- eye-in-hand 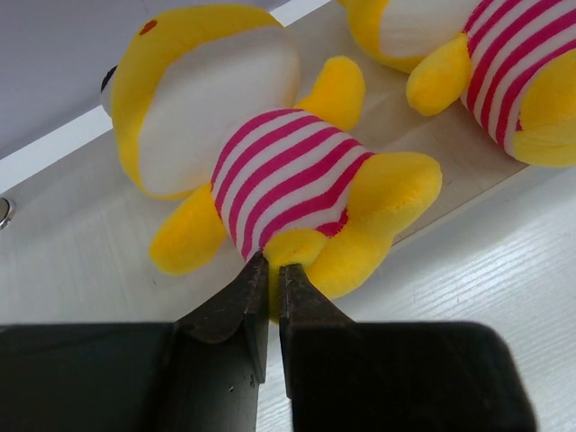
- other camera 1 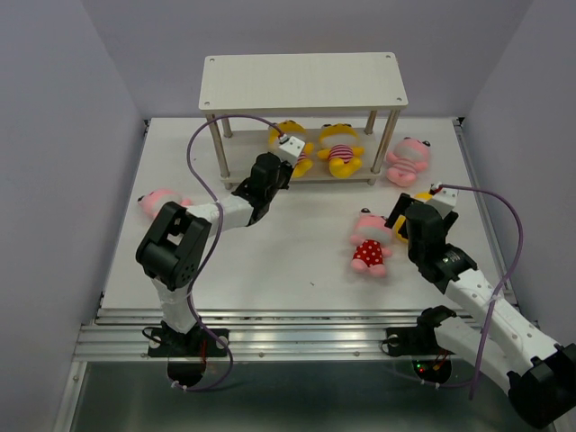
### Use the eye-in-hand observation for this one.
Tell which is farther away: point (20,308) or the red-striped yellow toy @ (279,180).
Point (20,308)

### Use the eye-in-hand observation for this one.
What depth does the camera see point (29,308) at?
Around 237mm

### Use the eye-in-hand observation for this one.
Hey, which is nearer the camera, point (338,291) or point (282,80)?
Point (338,291)

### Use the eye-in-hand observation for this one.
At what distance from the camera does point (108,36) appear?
Around 347mm

